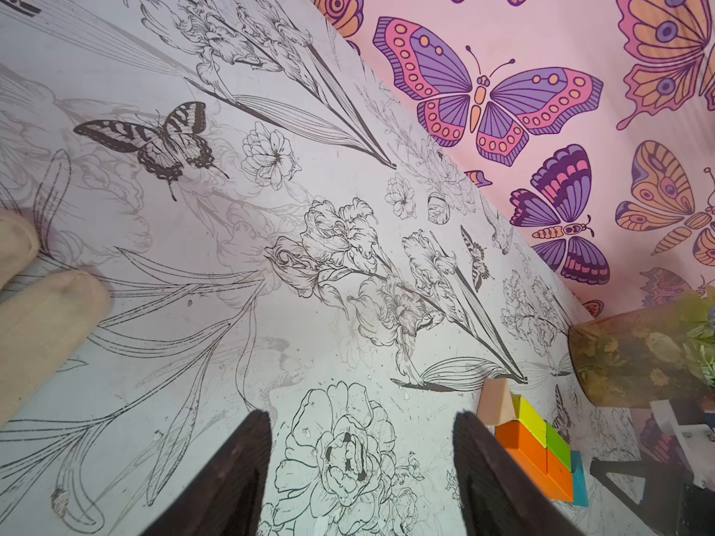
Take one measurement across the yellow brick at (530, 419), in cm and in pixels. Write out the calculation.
Actual span ≈ 6.0 cm
Endpoints: (513, 400), (546, 436)
Span in the image = √((546 − 513)² + (436 − 400)²) = 49 px
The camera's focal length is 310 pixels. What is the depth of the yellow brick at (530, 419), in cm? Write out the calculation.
Depth = focal length × actual span / span in the image = 310 × 6.0 / 49 = 38.0 cm
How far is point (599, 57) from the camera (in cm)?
41.4
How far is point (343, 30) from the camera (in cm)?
45.8
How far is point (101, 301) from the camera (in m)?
0.17
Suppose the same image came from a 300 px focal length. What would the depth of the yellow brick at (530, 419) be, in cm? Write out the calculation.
Depth = focal length × actual span / span in the image = 300 × 6.0 / 49 = 36.7 cm
